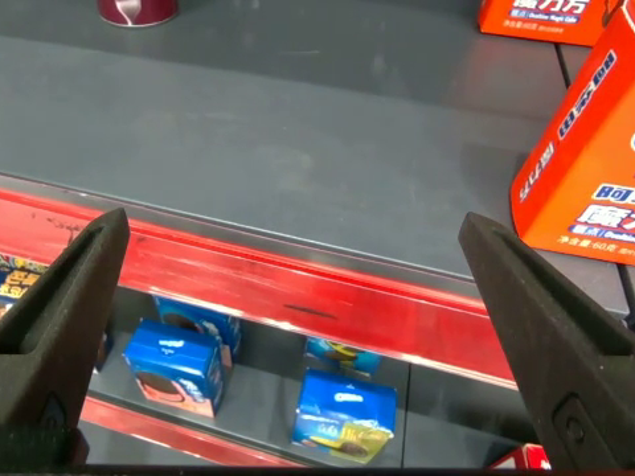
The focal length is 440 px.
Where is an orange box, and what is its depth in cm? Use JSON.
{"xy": [602, 185], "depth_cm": 15.3}
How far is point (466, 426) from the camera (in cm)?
48.2
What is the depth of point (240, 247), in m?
0.18
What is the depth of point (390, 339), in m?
0.18
